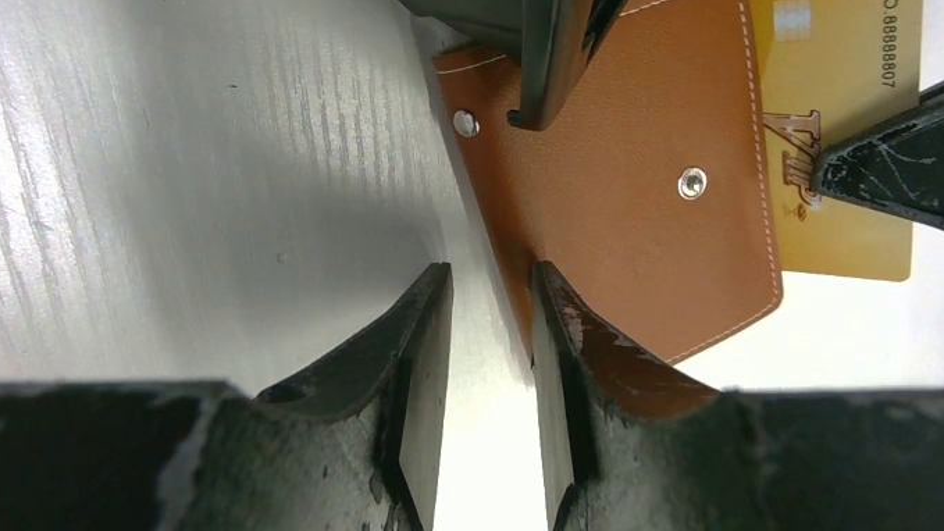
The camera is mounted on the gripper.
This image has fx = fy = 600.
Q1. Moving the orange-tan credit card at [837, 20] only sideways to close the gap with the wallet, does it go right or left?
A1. left

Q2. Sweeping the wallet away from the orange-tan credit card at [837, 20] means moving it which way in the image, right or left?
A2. left

